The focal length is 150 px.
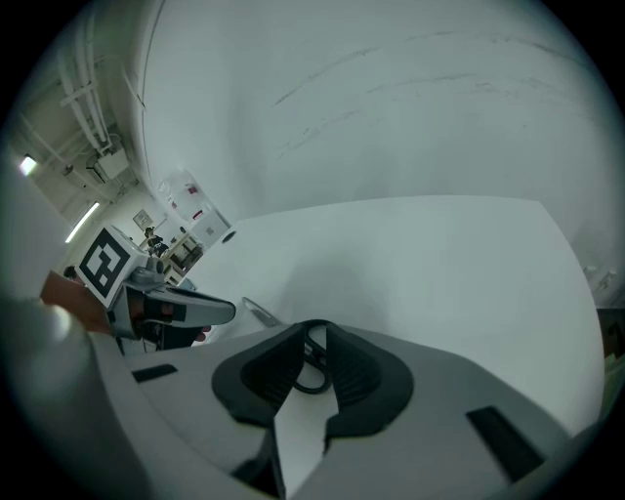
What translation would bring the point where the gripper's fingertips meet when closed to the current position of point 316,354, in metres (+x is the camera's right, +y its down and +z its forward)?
(0.009, 0.042, 0.013)

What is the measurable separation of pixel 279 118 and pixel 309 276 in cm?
52.7

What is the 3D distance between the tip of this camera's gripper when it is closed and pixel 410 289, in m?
0.101

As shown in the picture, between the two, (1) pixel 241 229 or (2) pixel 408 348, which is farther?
(1) pixel 241 229

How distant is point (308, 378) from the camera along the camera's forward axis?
0.328ft

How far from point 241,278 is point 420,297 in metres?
0.279

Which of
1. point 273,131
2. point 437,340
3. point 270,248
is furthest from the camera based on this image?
point 273,131

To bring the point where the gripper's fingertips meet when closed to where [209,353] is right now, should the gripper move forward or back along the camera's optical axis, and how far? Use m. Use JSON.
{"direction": "back", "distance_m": 0.058}

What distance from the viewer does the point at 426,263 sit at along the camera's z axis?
13.4cm

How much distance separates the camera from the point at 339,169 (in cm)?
43.8

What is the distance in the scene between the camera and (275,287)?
0.678ft

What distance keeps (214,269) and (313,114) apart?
0.527 meters

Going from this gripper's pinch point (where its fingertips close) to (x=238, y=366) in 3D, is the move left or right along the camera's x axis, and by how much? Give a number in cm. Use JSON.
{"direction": "left", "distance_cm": 2.3}

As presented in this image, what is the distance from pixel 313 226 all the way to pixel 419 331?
0.236 metres

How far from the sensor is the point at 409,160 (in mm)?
314

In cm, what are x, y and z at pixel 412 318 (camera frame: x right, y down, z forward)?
(8.3, 5.7, 10.6)

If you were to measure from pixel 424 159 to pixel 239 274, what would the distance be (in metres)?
0.517

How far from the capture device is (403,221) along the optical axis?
19.0 centimetres

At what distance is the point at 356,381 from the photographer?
64 mm

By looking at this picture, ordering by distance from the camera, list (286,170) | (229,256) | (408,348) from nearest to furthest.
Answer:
1. (408,348)
2. (229,256)
3. (286,170)

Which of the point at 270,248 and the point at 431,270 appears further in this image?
the point at 270,248

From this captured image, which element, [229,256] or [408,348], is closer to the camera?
[408,348]

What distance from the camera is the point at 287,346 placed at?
0.079 meters

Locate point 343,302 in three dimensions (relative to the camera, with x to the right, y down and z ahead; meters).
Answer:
(0.030, 0.053, 0.147)

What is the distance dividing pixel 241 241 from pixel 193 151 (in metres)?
0.975

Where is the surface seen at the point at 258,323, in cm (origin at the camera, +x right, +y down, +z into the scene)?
(-7.2, 9.3, 17.2)

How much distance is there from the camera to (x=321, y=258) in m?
0.209
